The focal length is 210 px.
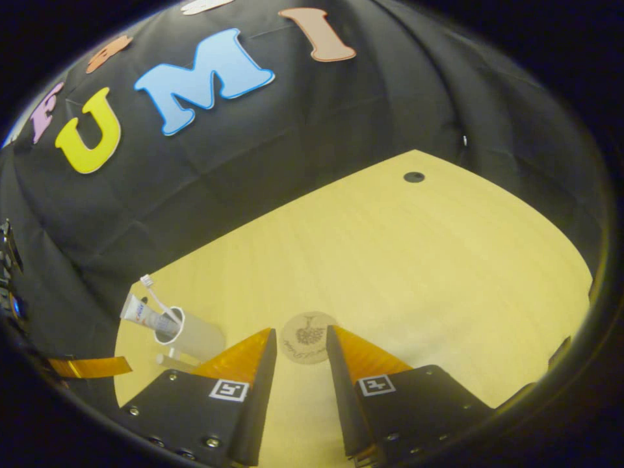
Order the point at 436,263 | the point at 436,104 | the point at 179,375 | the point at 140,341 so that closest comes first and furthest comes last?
1. the point at 179,375
2. the point at 436,263
3. the point at 140,341
4. the point at 436,104

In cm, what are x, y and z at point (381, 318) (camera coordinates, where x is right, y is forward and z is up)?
(9.9, 25.8, -13.2)

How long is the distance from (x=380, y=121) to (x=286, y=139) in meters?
0.299

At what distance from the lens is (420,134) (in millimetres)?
574

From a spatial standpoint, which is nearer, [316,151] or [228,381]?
[228,381]

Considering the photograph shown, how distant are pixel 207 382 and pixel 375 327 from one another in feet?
0.797

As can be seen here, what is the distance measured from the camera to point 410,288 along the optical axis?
276mm

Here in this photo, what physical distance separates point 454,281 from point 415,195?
0.828ft

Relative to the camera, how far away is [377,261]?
33.8 centimetres

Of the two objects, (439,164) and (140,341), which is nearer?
(140,341)

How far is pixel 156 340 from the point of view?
205 mm

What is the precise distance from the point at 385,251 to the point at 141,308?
0.394 meters

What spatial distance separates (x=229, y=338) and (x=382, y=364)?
0.311 m

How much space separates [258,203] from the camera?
61.5 centimetres

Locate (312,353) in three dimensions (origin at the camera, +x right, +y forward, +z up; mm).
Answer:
(5, 244, -187)

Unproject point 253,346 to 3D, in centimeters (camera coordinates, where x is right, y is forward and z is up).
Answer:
(-3.5, 11.0, -8.1)

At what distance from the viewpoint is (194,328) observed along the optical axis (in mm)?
239

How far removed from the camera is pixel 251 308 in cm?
34.6

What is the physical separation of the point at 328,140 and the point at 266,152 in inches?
7.08

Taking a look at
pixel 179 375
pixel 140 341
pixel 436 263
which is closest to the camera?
pixel 179 375

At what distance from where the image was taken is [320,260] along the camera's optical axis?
0.385 meters

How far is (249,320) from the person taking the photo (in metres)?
0.327

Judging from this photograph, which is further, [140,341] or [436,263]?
[140,341]
